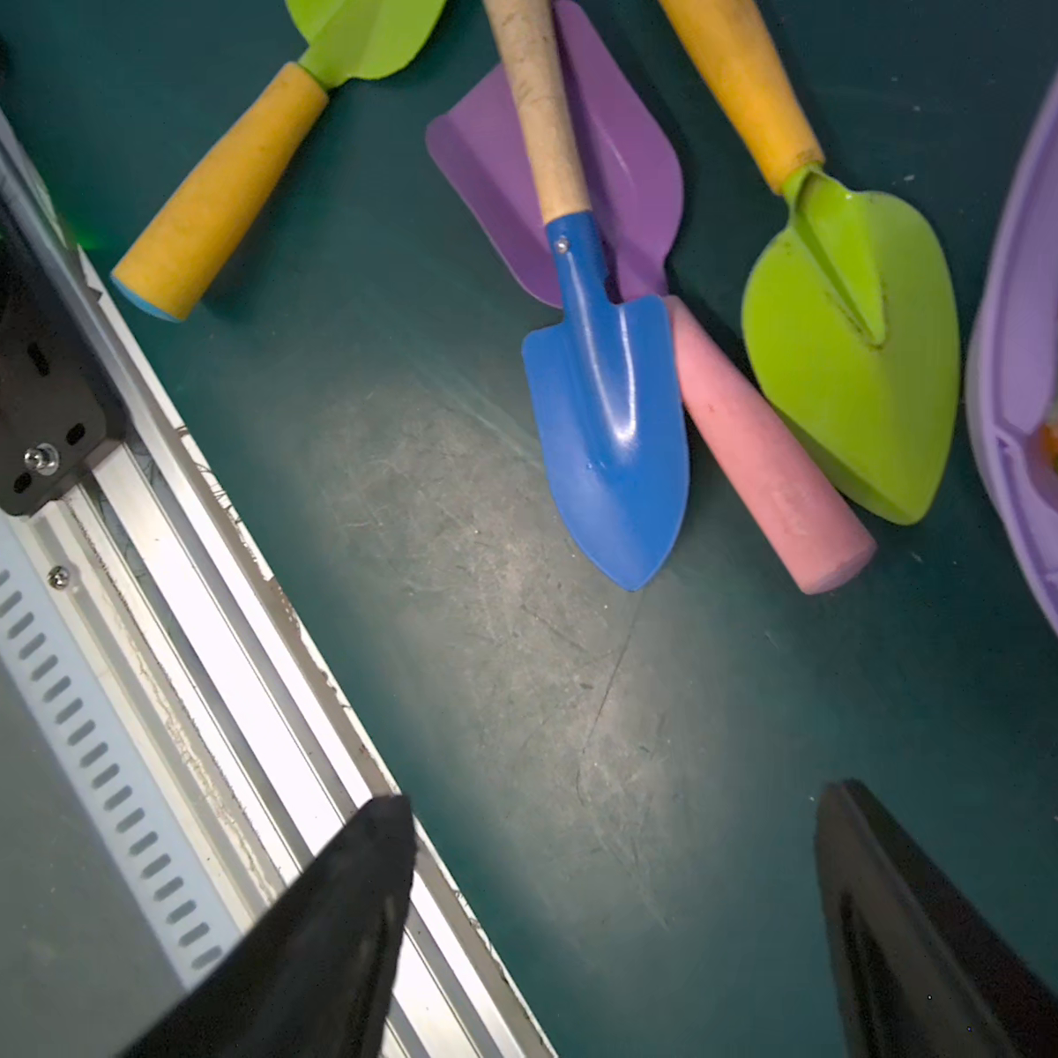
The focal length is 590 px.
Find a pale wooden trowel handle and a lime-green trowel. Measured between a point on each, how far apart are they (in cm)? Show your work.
Pale wooden trowel handle: pixel (547, 141), depth ≈ 20.1 cm
Lime-green trowel: pixel (853, 346), depth ≈ 19.1 cm
Difference in the image plane ≈ 12.0 cm
Depth difference = 20.1 - 19.1 = 1.0 cm
Straight-line distance = sqrt(difference in the image plane^2 + depth difference^2) = sqrt(12.0^2 + 1.0^2) = 12.0 cm
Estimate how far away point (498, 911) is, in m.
0.242
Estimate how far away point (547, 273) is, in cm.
22.2
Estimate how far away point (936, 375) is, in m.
0.194
